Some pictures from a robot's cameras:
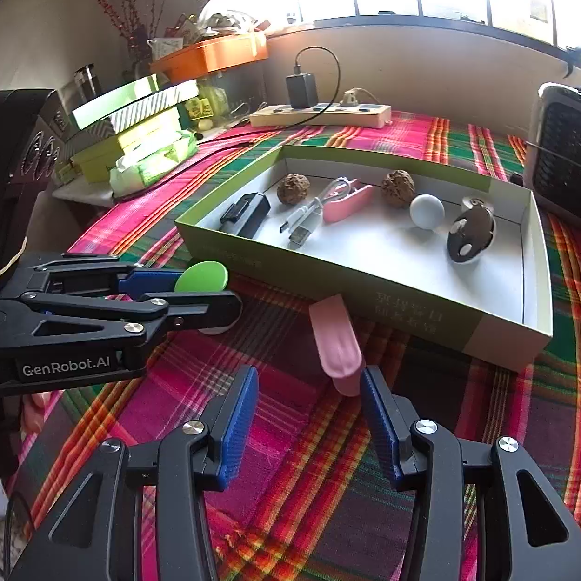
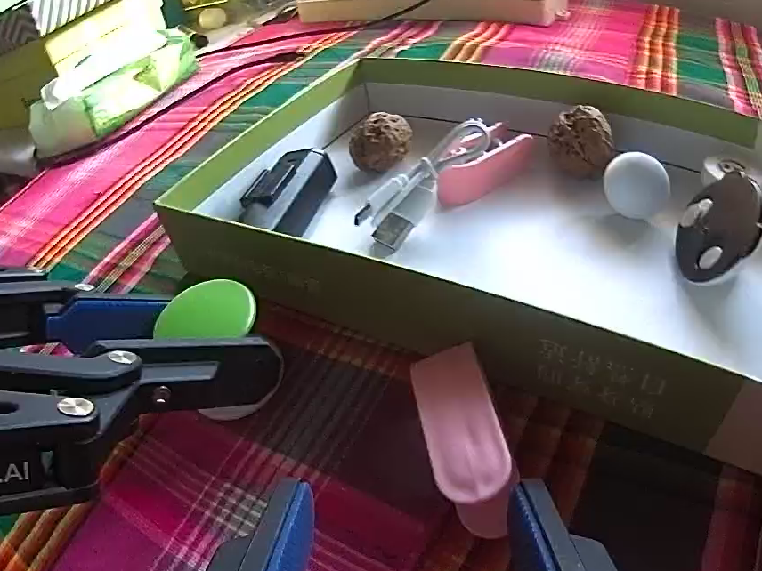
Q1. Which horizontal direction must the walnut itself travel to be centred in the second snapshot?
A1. left

